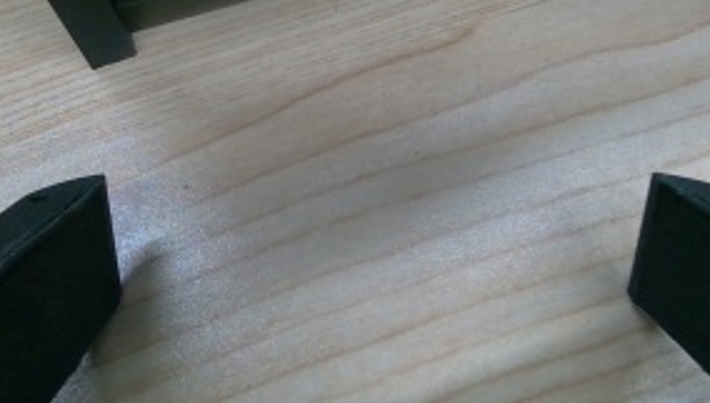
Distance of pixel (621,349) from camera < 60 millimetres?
Nope
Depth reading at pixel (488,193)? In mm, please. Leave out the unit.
109
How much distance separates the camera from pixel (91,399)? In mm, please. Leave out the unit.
88
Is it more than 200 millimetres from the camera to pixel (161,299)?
Nope
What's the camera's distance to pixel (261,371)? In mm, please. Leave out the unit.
92
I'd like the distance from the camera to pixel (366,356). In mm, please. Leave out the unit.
95
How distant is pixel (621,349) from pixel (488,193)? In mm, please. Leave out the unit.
35
